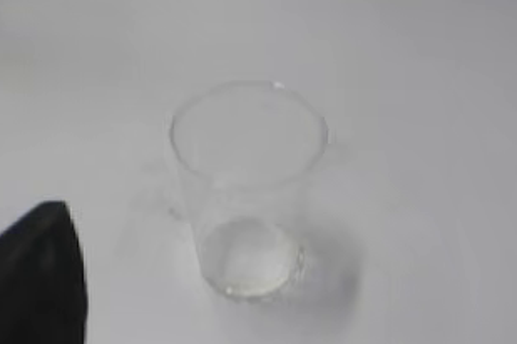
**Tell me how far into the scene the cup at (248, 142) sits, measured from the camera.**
about 0.444 meters

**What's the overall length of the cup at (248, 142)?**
about 0.108 meters

